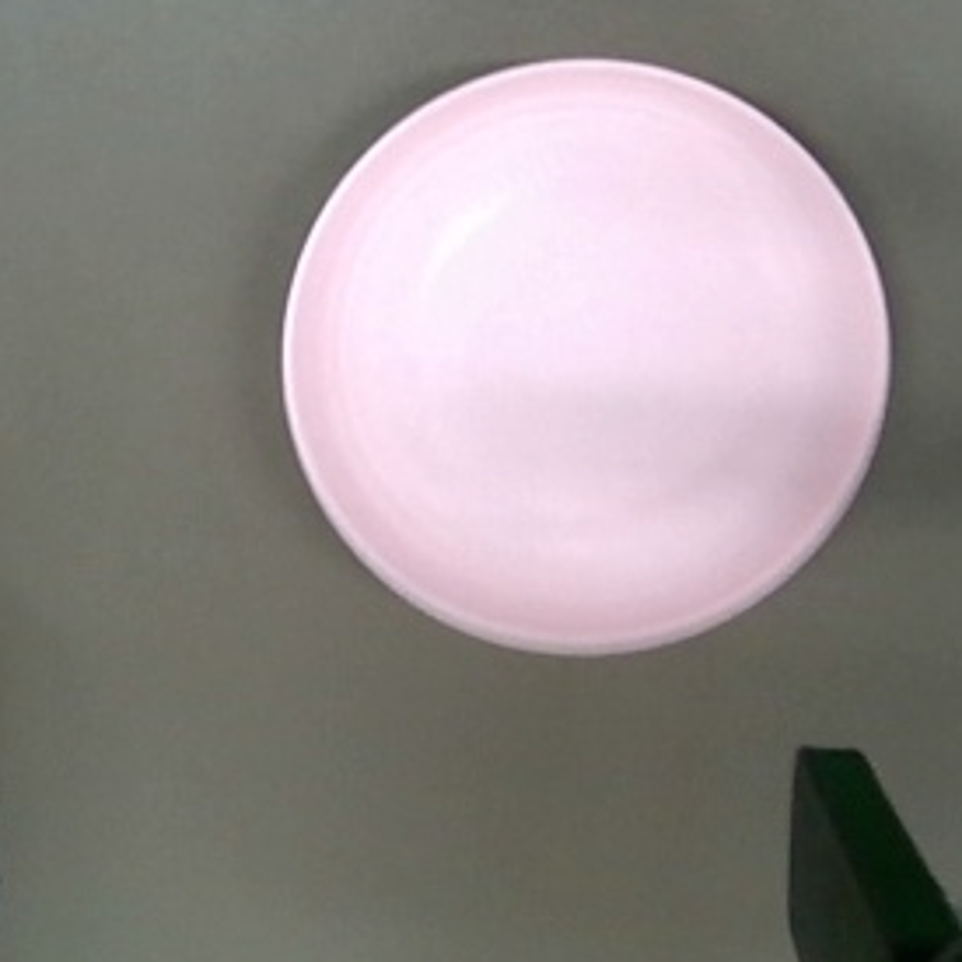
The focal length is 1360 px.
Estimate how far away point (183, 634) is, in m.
0.501
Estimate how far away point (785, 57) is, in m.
0.452
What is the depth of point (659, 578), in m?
0.477
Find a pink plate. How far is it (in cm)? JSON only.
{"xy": [585, 309], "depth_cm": 46.7}
